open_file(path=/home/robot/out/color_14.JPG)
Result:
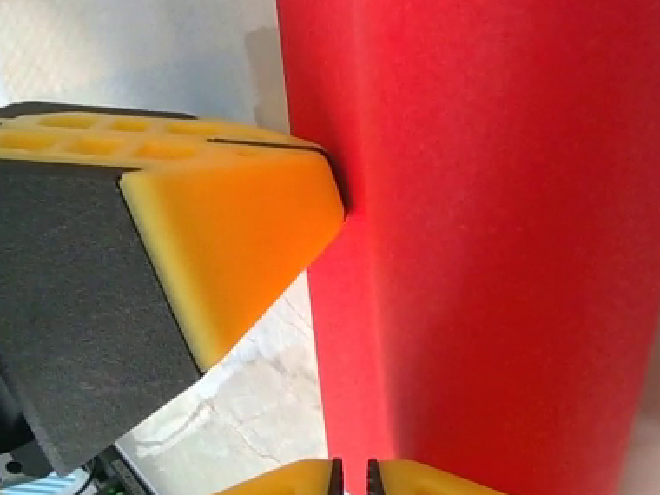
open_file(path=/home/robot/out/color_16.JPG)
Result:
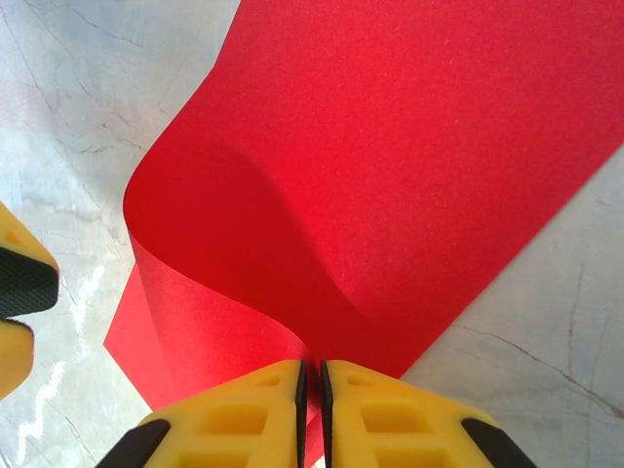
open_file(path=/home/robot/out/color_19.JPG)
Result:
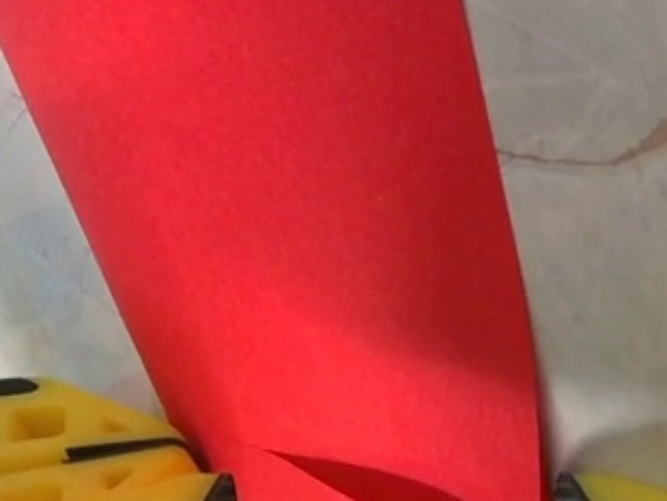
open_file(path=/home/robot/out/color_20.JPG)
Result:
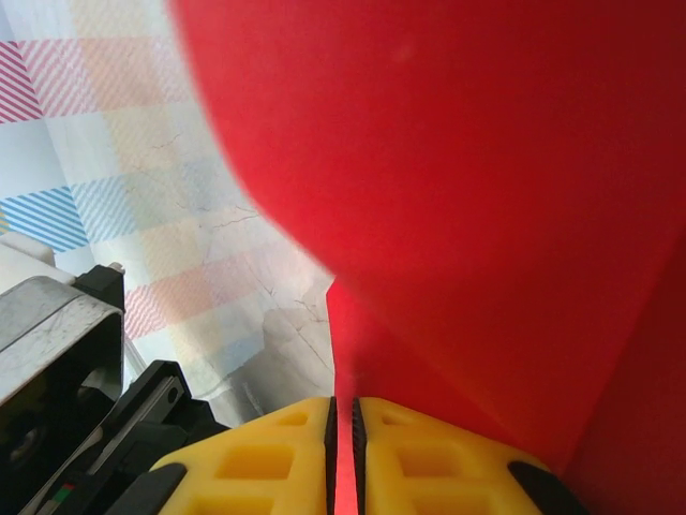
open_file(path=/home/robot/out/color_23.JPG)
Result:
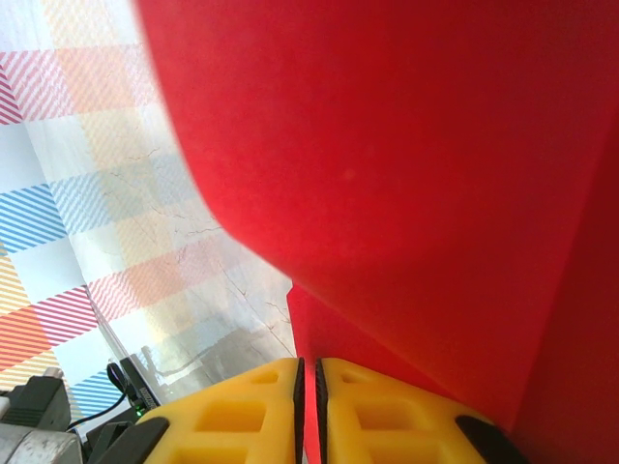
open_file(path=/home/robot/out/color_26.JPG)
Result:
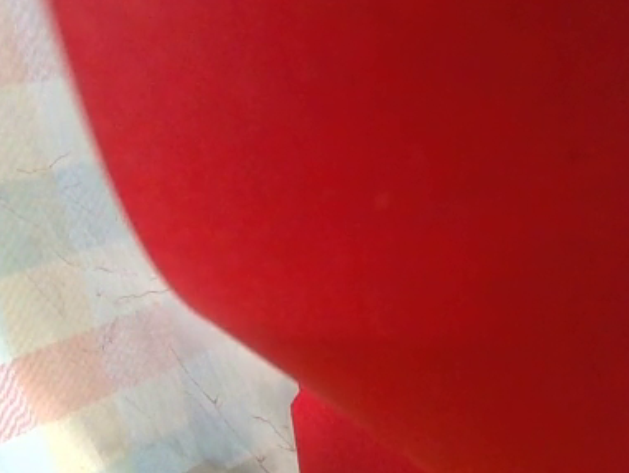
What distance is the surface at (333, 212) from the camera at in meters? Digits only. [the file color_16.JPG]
0.098
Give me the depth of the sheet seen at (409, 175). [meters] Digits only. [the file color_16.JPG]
0.087
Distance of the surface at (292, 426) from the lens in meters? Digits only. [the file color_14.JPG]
0.202
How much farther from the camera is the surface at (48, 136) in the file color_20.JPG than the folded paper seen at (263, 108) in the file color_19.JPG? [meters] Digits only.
0.422
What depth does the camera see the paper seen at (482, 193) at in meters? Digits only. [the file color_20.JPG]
0.054
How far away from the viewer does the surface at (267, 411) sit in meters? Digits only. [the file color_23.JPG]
0.065
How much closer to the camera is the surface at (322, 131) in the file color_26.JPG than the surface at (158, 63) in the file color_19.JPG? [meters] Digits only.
0.043
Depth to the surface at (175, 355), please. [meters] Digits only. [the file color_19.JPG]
0.152
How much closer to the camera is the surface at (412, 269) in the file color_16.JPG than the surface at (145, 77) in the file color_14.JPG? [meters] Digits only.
0.095
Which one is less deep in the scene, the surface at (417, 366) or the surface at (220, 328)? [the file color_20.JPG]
surface at (417, 366)
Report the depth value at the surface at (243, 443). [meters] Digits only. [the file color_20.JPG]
0.069
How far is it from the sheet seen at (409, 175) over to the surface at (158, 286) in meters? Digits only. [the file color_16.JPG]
0.099
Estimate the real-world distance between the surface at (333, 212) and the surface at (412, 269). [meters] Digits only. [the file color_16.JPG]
0.024
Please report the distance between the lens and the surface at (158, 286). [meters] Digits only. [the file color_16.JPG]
0.139
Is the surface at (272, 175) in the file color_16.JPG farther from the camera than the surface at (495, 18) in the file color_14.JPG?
Yes
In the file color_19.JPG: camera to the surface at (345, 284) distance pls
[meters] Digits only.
0.106
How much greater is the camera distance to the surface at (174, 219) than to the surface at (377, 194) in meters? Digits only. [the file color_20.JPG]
0.113
